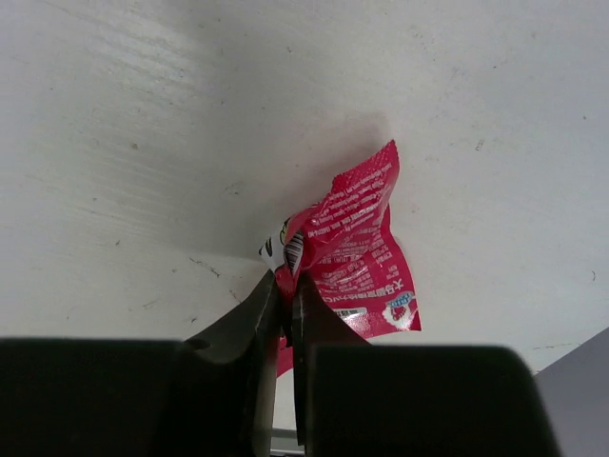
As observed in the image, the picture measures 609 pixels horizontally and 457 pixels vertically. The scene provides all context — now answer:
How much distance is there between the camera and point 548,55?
4.34 inches

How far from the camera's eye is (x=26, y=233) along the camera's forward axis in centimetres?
13.3

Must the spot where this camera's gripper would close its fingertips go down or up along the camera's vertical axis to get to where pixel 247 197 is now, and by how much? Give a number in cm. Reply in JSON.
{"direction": "up", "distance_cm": 3.0}

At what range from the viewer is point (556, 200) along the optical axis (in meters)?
0.149

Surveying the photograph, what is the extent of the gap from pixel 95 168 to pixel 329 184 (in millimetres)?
78

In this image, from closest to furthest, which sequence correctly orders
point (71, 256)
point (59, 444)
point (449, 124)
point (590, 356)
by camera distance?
point (59, 444) → point (449, 124) → point (71, 256) → point (590, 356)

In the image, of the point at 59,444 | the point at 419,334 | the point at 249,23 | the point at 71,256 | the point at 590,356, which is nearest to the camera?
the point at 59,444

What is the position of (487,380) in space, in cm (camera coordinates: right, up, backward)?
(1.6, -1.3, -3.2)

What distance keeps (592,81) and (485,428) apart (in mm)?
133

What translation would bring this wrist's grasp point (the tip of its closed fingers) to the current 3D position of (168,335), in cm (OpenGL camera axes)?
(-6.0, -3.3, -3.2)

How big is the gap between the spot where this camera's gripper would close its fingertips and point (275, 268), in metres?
0.017

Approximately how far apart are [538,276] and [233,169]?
15.5 cm

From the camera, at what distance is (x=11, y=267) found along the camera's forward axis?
0.469 feet

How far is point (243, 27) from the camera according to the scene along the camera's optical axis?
9.7cm

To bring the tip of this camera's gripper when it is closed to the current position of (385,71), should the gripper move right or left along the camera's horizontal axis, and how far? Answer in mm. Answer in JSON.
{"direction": "right", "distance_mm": 30}

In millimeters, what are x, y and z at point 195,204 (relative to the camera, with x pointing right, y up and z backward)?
(-39, 11, -132)

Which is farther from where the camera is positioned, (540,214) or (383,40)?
(540,214)

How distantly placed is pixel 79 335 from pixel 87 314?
0.018m

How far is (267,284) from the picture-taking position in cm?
12.2

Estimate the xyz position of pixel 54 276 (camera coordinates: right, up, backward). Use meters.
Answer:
(-0.101, -0.017, -0.148)

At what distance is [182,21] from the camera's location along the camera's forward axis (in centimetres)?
9.5

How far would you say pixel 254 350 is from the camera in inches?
2.81

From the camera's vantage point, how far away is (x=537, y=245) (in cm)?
16.6

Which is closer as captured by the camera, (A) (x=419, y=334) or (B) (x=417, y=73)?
(B) (x=417, y=73)

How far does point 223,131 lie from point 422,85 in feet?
0.206

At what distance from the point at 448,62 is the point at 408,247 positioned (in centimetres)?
7.5

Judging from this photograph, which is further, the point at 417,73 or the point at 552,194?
the point at 552,194
